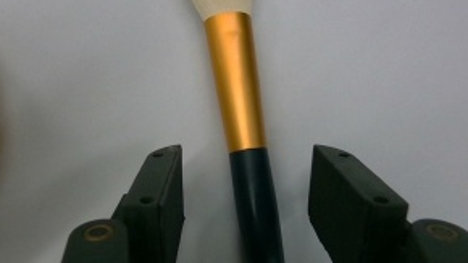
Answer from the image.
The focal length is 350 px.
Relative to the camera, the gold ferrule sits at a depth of 11.4 centimetres.
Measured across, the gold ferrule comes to 1.3 centimetres.
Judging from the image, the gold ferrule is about 4.4 centimetres long.
